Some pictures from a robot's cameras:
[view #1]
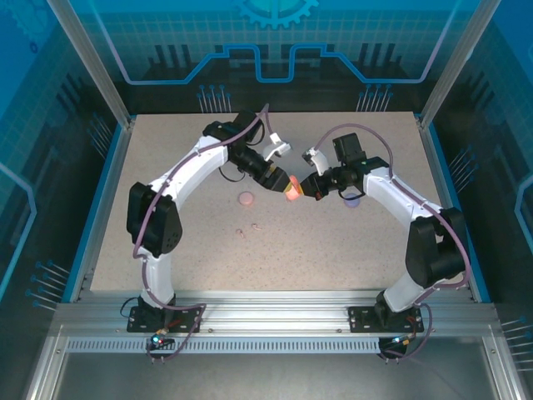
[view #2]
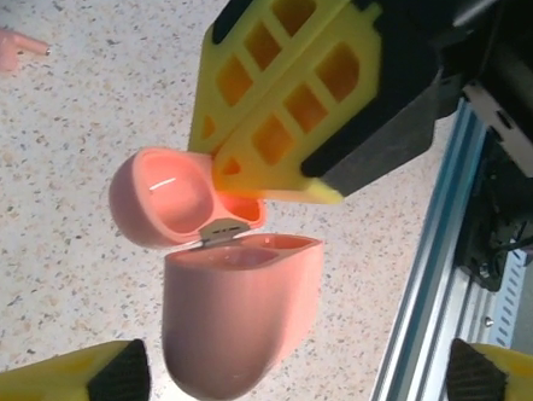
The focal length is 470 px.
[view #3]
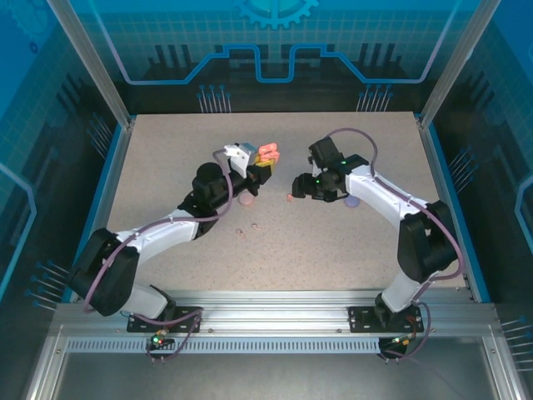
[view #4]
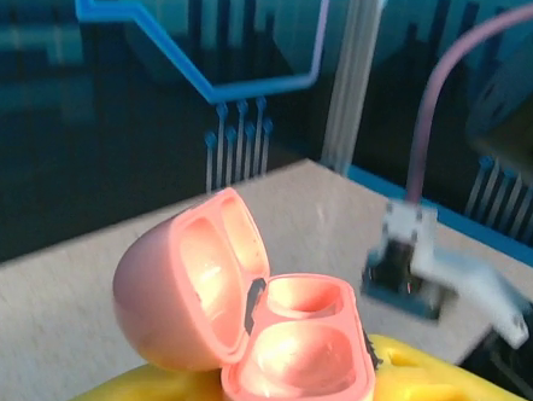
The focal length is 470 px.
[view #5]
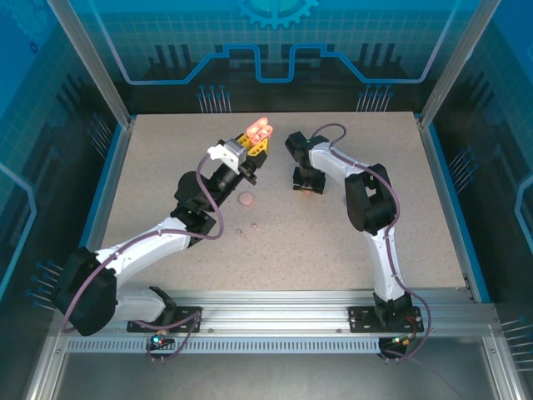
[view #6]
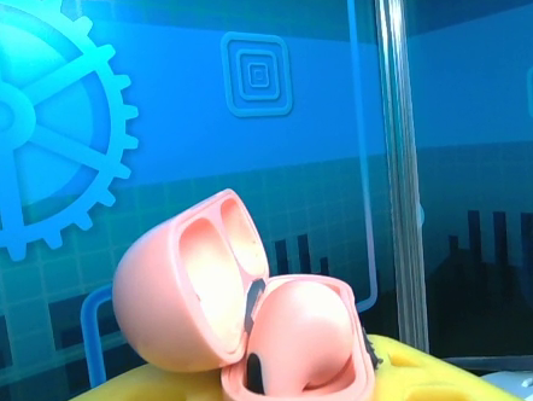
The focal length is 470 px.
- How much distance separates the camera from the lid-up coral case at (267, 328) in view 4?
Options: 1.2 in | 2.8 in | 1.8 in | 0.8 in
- 2.8 in
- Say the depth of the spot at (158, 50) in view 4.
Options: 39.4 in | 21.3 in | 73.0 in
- 21.3 in
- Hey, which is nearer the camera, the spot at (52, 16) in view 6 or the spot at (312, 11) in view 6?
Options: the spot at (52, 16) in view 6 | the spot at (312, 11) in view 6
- the spot at (52, 16) in view 6
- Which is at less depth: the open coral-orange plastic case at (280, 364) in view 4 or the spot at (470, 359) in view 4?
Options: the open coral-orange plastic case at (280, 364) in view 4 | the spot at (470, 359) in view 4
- the open coral-orange plastic case at (280, 364) in view 4
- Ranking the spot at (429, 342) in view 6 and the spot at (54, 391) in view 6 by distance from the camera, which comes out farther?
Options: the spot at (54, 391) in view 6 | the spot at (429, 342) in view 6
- the spot at (429, 342) in view 6
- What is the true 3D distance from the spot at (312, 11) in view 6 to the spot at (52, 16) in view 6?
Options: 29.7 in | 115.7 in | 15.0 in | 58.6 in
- 15.0 in
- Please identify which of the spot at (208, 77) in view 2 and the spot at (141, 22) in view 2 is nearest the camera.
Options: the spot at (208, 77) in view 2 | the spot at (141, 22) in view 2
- the spot at (208, 77) in view 2
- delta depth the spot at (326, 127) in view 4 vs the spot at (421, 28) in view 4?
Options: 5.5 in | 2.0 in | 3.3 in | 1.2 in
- 5.5 in
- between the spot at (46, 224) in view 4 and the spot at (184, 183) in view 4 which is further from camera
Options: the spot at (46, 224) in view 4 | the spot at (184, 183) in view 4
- the spot at (184, 183) in view 4
